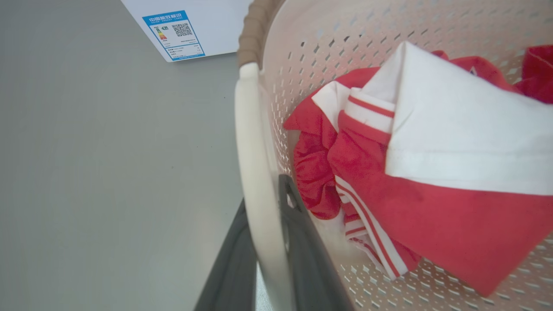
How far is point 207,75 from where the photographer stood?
235 millimetres

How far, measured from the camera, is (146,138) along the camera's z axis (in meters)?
0.22

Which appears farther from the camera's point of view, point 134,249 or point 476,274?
point 134,249

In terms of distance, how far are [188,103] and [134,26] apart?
0.12 metres

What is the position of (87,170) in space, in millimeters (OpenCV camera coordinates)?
(-192, 6, 211)

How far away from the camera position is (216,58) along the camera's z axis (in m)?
0.24

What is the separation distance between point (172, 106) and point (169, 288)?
18.4cm

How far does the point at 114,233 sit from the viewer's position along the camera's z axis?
204 mm

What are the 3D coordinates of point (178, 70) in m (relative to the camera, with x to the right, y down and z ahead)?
(-0.108, -0.104, 0.233)

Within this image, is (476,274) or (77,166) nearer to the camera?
(476,274)

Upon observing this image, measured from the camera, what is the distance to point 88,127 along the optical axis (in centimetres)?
21.8

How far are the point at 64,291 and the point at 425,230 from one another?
32.3 cm

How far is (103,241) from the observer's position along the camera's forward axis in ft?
0.66

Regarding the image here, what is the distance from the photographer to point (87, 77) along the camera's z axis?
9.14 inches

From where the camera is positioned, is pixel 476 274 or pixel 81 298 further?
pixel 81 298

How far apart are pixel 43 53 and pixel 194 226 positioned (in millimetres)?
277

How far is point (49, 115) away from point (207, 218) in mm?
206

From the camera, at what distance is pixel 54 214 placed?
20.4 cm

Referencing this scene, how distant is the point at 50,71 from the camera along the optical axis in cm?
23.5

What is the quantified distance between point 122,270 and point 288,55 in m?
0.24

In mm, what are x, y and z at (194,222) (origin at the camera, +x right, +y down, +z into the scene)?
(-81, 58, 212)
